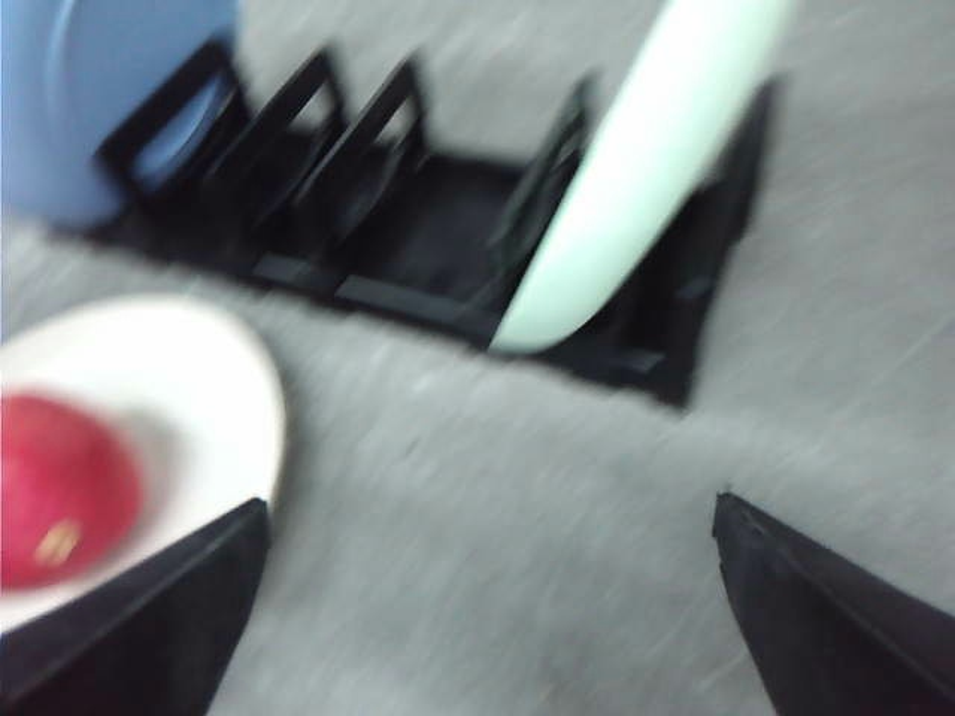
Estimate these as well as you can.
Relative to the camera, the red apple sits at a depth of 25.1 centimetres.
